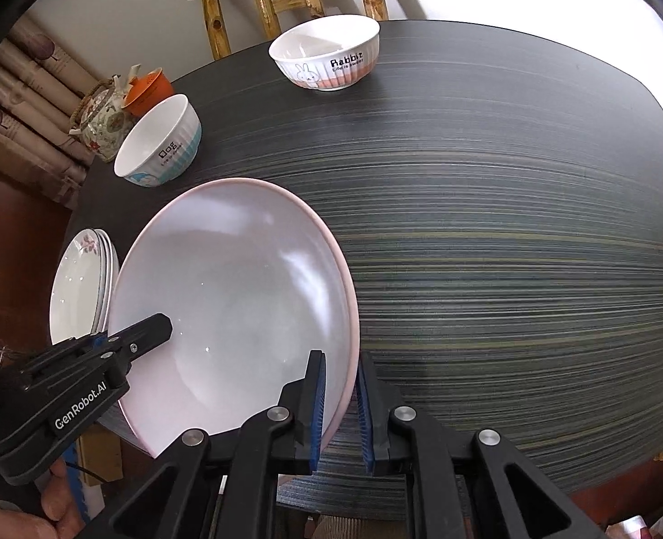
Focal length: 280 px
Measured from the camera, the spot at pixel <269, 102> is 0.274 m away.
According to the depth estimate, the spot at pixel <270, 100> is 0.274 m from the camera.
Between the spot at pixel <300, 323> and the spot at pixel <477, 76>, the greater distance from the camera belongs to the spot at pixel <477, 76>.
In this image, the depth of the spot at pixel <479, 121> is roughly 0.204 m.
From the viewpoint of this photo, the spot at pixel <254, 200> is 0.131 m away.
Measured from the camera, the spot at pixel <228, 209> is 0.139 m away.
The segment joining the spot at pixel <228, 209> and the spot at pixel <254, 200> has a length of 0.018 m.
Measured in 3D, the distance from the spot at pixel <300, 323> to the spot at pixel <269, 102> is 0.259 m.
